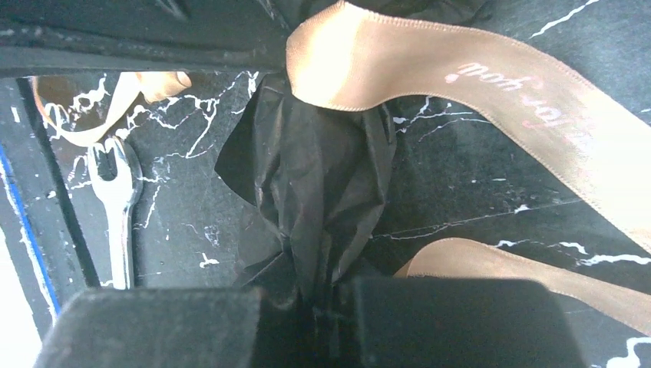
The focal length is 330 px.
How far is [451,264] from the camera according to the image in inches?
5.03

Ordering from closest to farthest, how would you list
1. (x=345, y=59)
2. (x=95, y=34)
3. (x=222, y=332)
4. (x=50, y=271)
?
1. (x=222, y=332)
2. (x=95, y=34)
3. (x=345, y=59)
4. (x=50, y=271)

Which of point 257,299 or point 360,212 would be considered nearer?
point 257,299

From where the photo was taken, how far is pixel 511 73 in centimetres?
10.2

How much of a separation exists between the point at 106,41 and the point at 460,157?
111 mm

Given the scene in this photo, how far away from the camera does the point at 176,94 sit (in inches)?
7.25

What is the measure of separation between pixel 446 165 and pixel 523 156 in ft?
0.083

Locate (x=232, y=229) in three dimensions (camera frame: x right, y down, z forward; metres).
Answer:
(-0.052, 0.023, 0.184)

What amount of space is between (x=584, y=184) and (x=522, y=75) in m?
0.041

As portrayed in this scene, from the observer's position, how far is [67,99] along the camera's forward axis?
0.775 ft

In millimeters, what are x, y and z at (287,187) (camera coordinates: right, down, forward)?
(-12, 0, 101)

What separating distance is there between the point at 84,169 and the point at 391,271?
23.5 cm

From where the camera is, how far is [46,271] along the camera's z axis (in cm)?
31.0

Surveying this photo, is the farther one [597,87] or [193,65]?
[597,87]

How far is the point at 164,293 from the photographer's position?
34mm

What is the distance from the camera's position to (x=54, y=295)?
1.024 ft

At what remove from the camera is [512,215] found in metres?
0.118

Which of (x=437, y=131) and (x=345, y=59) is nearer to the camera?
(x=345, y=59)

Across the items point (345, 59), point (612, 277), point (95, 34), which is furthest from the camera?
point (612, 277)

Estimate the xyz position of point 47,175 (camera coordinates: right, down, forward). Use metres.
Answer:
(-0.235, -0.010, 0.278)

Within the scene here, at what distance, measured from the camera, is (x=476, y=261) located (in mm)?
124

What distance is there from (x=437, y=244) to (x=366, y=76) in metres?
0.076

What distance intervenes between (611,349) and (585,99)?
0.085m
